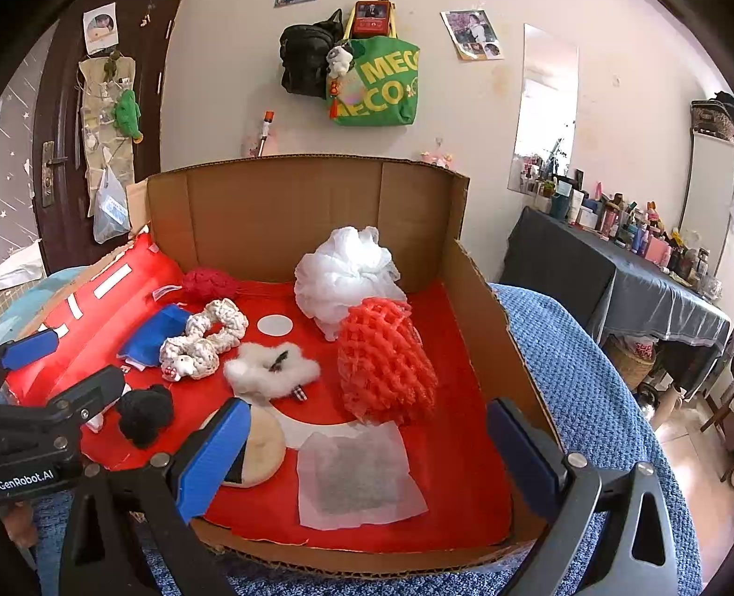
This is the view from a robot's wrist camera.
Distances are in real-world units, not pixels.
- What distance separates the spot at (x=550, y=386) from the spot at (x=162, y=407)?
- 282 mm.
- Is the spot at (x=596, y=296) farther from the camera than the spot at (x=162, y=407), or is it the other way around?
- The spot at (x=596, y=296).
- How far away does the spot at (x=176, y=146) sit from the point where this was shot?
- 1076 mm.
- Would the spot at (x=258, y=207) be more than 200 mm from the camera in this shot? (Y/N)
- Y.
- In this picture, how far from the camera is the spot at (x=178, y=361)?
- 161 mm.
